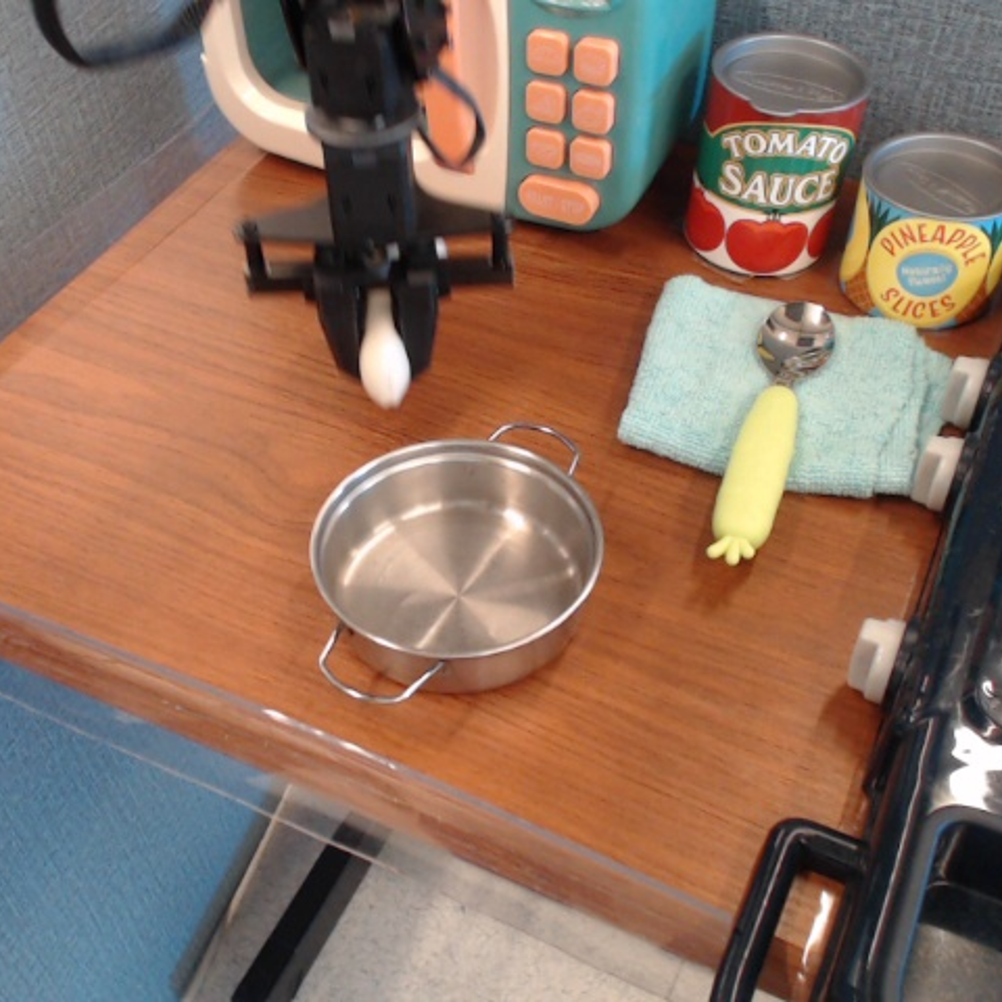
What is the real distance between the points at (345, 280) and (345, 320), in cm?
1.6
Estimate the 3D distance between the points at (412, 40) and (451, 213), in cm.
7.7
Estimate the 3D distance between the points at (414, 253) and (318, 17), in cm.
9.3
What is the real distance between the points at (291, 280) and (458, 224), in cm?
6.7
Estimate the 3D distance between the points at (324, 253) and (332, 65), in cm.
7.7
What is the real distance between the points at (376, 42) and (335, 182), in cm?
5.5
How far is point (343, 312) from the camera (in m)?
0.476
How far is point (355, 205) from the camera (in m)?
0.447
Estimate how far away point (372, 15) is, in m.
0.407
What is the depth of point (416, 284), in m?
0.468
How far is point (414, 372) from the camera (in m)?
0.500
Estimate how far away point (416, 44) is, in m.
0.406
